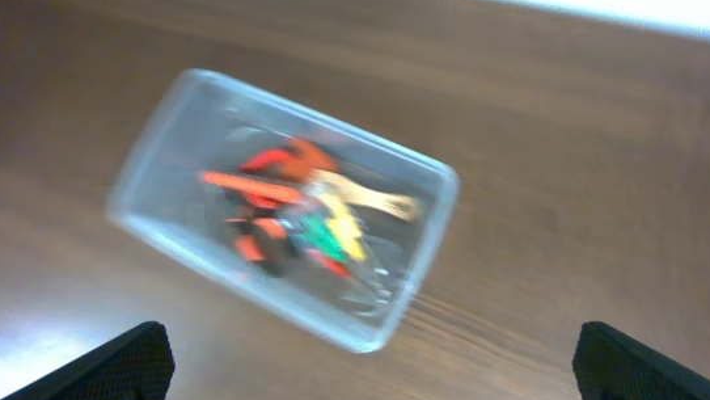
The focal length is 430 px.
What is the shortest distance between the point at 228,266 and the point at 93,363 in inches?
17.85

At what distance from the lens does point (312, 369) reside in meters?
0.465

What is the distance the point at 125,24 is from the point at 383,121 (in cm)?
43.5

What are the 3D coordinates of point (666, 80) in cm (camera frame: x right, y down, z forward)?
(35.3, -13.5, 46.3)

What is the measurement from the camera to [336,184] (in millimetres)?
486

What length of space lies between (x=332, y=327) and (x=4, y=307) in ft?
1.456

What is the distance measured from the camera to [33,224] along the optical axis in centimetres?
58.2

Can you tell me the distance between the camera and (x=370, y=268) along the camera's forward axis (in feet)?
1.568

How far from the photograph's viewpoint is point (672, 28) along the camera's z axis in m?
0.475

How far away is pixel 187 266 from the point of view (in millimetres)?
523

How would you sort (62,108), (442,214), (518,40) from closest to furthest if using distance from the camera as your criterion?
(442,214)
(518,40)
(62,108)

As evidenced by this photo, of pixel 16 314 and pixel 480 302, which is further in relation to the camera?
pixel 16 314

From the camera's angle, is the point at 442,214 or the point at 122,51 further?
the point at 122,51

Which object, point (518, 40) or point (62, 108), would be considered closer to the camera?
point (518, 40)

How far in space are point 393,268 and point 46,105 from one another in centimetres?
56.3

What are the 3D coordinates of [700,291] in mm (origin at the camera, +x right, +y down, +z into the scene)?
(341, 91, 408)

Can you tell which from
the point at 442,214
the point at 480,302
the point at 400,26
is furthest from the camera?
the point at 400,26

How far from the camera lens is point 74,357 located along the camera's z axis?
52.3cm

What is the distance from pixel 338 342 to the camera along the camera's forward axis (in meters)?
0.467

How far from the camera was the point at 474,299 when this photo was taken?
1.472 feet

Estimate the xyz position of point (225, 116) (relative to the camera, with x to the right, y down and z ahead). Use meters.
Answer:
(-0.164, -0.107, 0.544)

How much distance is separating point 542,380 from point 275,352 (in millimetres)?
280

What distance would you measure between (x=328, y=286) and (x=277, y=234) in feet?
0.285
